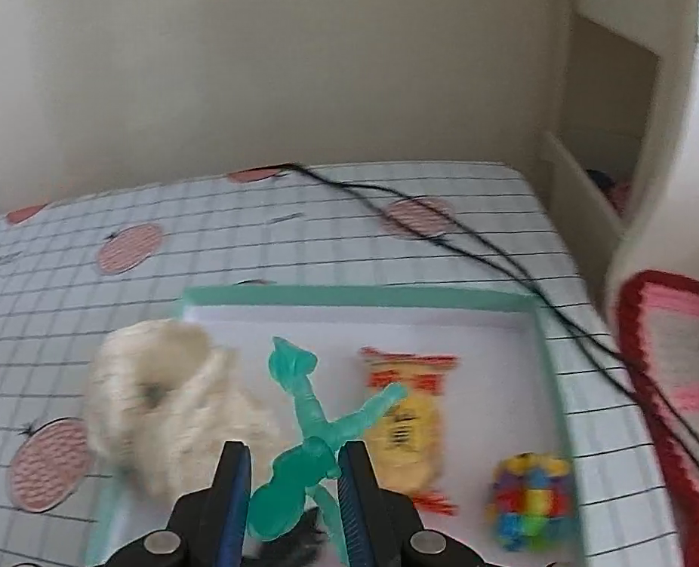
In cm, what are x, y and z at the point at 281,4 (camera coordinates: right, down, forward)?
(-6.1, -30.1, 42.9)

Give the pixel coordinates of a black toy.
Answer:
(280, 564)

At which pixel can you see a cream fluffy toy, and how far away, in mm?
[175,396], 196 mm

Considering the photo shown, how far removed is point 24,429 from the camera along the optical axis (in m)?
0.247

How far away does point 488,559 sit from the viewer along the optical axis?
0.190 m

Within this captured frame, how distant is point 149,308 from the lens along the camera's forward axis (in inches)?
12.95

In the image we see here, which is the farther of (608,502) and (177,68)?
(177,68)

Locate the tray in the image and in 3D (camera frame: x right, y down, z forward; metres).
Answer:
[543,377], at (0.116, 0.052, 0.255)

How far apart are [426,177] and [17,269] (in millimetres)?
420

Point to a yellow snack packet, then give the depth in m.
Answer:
(404, 421), 0.222 m

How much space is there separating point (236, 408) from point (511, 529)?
0.482ft

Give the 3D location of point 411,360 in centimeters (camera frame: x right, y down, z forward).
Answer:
(3.5, 4.2, 25.7)

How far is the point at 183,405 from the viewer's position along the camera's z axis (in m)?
0.194

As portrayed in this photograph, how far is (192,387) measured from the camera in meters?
0.199

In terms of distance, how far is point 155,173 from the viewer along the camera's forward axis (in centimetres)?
55.1

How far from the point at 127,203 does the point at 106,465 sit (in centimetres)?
30.3

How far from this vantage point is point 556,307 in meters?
0.314

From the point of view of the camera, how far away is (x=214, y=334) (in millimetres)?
299

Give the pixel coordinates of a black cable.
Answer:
(468,247)

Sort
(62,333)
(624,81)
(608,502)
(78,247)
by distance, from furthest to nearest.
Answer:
(624,81)
(78,247)
(62,333)
(608,502)

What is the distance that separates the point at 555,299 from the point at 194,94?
43.6cm

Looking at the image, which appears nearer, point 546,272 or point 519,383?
point 519,383
